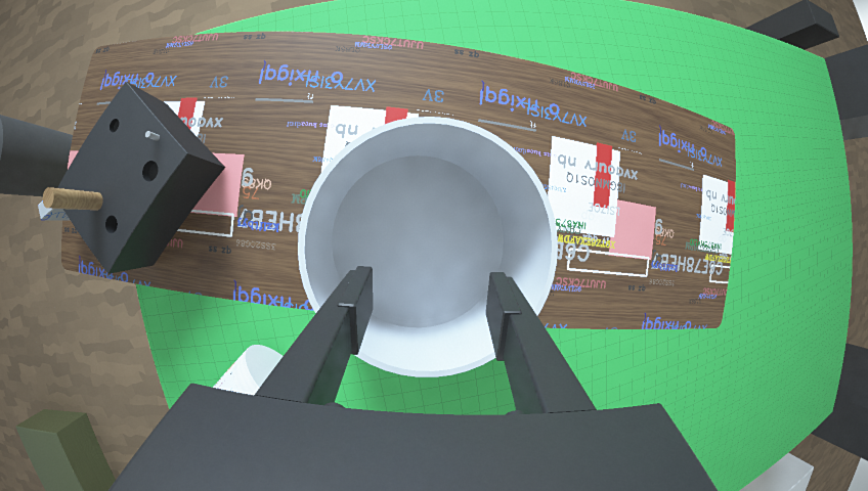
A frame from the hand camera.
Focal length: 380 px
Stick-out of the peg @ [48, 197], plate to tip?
About 49 mm
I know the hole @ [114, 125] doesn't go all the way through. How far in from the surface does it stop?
About 5 mm
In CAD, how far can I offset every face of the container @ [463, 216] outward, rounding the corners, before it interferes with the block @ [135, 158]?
About 93 mm
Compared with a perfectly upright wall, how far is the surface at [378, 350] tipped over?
About 1 deg
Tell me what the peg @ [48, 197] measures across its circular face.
About 12 mm
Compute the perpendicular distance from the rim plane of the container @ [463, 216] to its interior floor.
About 83 mm
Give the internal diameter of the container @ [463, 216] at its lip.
About 128 mm
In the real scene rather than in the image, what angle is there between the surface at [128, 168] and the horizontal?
About 0 deg
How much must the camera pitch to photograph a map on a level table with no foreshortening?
About 7 deg
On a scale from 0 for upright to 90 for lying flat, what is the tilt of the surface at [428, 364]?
About 1 deg
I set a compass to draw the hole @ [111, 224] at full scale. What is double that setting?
About 12 mm
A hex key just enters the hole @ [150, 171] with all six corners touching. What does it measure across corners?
About 14 mm
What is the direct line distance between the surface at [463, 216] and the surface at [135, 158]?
About 234 mm
